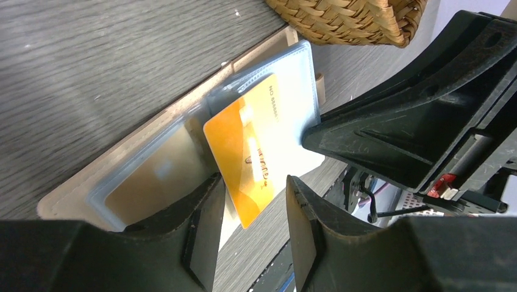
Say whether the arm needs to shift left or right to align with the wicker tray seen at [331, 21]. right
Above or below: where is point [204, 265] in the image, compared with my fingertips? below
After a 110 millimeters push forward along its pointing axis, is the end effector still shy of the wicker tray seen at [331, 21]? no
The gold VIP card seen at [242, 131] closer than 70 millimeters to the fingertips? yes
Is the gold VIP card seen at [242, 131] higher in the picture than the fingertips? yes
